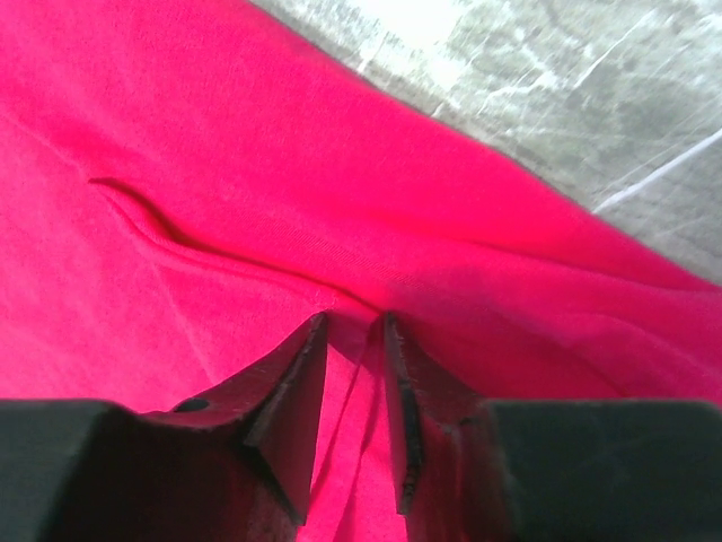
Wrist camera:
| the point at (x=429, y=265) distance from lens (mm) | 129 |
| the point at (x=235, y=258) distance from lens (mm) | 155 |
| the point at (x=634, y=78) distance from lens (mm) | 107 |
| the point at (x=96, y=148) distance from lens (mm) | 157 |
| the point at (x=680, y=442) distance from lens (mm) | 32 |
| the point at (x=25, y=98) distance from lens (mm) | 158 |
